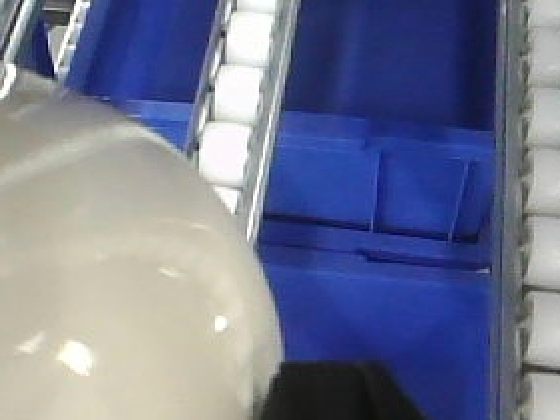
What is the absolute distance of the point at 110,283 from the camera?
0.298 ft

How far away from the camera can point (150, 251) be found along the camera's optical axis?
0.10 meters

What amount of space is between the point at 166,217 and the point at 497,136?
1.319 feet

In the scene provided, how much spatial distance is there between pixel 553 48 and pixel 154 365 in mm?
430

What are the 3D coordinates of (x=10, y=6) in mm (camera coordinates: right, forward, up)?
(-147, 529, 111)

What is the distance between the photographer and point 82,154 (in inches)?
4.15

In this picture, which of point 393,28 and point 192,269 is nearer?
point 192,269

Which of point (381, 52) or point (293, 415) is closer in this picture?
point (293, 415)

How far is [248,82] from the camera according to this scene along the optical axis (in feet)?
1.57

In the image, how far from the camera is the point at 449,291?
32.89 inches

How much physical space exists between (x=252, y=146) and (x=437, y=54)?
51.8 cm

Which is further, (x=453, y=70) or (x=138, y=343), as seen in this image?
(x=453, y=70)

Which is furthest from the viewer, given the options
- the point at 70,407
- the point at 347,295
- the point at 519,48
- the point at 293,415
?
the point at 347,295

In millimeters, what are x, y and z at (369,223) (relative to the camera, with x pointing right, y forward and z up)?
(75, 834, -12)

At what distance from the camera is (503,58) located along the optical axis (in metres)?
0.50

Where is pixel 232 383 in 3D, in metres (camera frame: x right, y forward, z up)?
(-0.005, 0.102, -0.018)

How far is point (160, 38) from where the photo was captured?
2.911ft

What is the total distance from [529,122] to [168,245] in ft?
1.27

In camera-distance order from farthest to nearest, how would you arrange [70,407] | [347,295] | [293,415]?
[347,295]
[293,415]
[70,407]

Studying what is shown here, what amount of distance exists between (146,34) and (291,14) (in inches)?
15.53

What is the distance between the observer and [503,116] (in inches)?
19.17

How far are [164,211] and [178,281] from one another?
10mm

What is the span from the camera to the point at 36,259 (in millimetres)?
85
